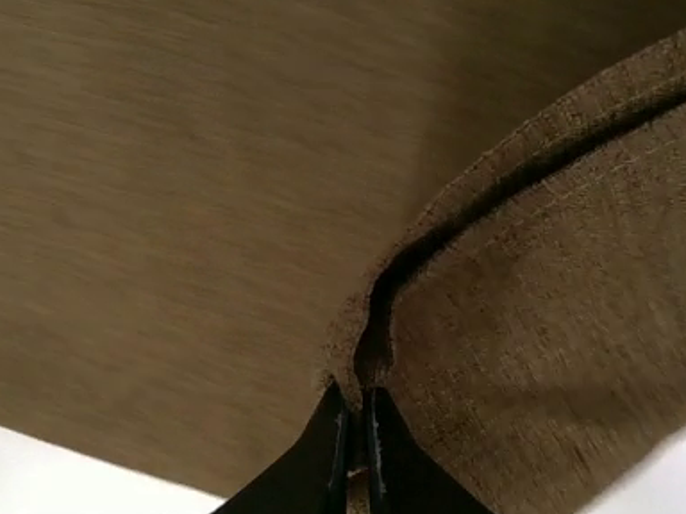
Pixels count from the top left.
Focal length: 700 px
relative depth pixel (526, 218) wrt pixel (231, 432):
-7 cm.
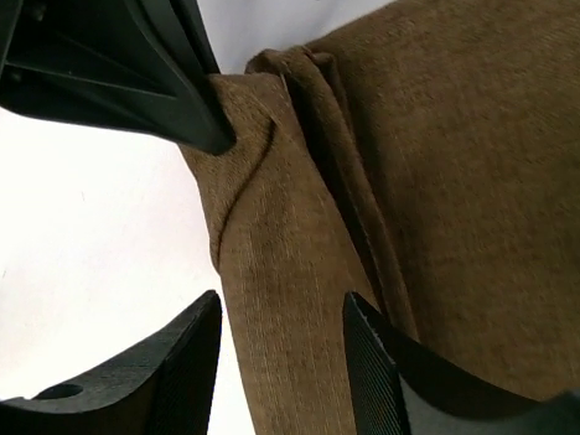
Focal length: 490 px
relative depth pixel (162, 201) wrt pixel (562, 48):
8 cm.
